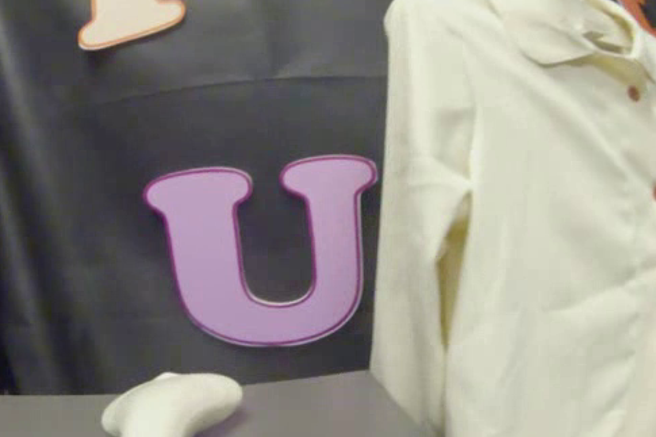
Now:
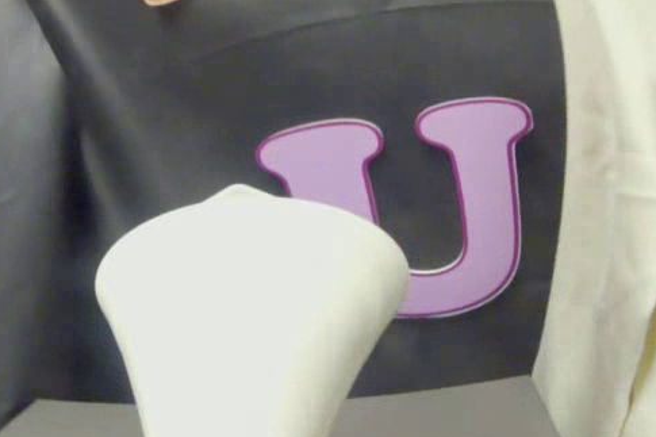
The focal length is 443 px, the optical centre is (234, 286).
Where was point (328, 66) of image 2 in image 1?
[216, 122]
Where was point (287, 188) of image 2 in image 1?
[165, 224]
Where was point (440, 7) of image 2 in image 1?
[319, 81]
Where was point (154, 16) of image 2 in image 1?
[83, 59]
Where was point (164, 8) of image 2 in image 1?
[93, 54]
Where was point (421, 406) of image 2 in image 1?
[279, 389]
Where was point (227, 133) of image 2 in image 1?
[122, 171]
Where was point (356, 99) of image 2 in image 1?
[235, 151]
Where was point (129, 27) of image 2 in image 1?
[58, 66]
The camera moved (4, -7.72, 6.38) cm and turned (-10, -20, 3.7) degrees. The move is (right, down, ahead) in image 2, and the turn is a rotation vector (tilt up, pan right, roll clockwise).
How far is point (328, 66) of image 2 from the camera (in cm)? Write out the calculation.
Same point in image 1: (216, 122)
Lens distortion: too large to triangulate
Depth ≈ 44.6 cm
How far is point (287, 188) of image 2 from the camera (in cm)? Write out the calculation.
Same point in image 1: (165, 224)
Lens distortion: too large to triangulate
Depth ≈ 53.9 cm
